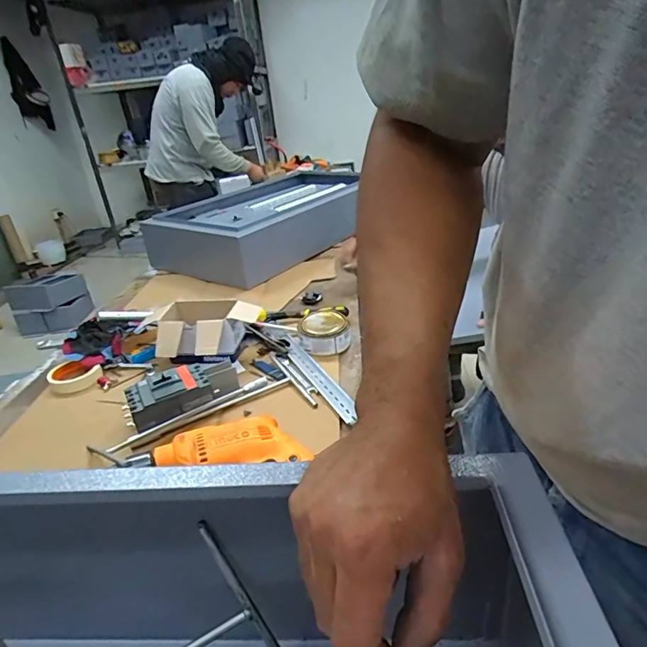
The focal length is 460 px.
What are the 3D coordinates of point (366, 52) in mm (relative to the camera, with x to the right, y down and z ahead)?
(29, -183, 311)

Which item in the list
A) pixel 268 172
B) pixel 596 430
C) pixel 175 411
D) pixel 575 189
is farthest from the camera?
pixel 268 172

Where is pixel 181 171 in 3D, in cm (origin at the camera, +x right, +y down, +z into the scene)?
(-69.2, -74.0, 223.8)

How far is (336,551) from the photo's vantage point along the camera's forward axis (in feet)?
0.72

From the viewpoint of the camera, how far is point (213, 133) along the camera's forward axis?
217.0 cm

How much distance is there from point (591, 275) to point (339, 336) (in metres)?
0.67

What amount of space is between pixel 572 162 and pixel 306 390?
2.067 feet

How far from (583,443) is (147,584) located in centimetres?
37.3

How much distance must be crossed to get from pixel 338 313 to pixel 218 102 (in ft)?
5.21

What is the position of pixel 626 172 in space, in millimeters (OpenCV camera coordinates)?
(138, -68, 209)

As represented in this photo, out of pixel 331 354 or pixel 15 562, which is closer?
pixel 15 562

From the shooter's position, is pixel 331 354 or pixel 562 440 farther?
pixel 331 354

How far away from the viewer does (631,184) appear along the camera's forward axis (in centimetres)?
21.0

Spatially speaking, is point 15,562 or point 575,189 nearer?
point 575,189

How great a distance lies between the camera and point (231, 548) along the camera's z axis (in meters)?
0.39

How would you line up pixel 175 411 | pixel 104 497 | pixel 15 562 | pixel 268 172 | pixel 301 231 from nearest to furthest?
pixel 104 497 < pixel 15 562 < pixel 175 411 < pixel 301 231 < pixel 268 172

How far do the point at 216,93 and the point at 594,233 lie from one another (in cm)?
219.4

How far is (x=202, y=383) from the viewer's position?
2.506 ft

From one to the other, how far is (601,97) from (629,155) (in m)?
0.03

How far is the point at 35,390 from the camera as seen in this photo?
0.91 m

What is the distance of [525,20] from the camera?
0.21 metres

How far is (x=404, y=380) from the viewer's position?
27.9cm

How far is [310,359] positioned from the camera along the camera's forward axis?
2.907 ft
